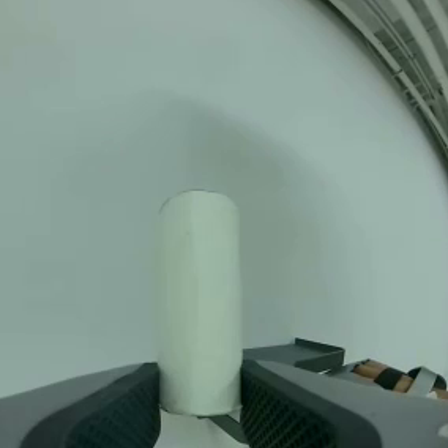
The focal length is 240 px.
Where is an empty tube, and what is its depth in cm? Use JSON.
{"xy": [197, 294], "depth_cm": 10.3}
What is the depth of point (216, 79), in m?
0.341
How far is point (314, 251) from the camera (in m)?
0.391
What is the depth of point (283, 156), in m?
0.384
